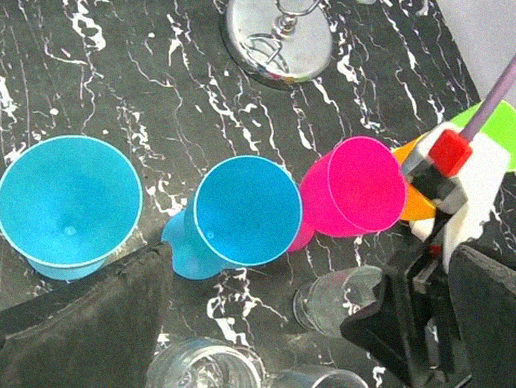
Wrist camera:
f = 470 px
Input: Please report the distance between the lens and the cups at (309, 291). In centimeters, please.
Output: 48.1 centimeters
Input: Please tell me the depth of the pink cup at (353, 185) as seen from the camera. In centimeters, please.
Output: 45.5 centimeters
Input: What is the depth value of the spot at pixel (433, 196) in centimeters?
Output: 24.4 centimeters
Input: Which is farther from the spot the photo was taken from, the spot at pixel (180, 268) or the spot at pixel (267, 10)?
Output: the spot at pixel (267, 10)
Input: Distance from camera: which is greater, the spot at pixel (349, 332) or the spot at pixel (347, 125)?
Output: the spot at pixel (347, 125)
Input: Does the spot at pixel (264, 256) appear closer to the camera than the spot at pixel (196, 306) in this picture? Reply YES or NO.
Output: YES
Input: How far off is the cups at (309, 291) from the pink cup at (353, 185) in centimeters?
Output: 11.9 centimeters
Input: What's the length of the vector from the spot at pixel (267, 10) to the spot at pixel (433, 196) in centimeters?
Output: 41.2 centimeters
